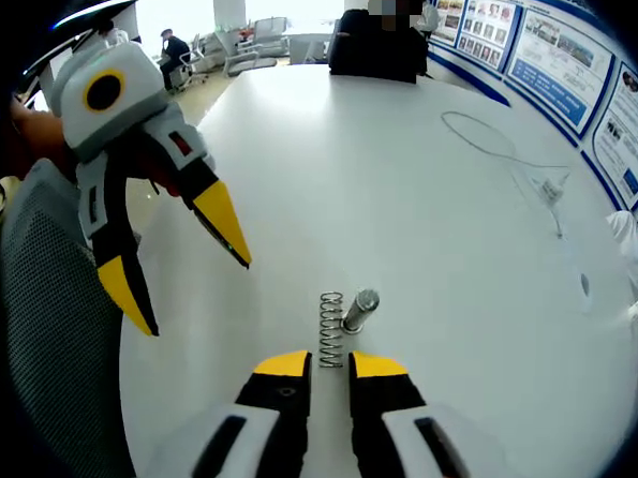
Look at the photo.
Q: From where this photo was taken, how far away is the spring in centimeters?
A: 14.7
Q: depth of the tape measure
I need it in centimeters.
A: Not in frame
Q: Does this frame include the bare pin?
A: Yep
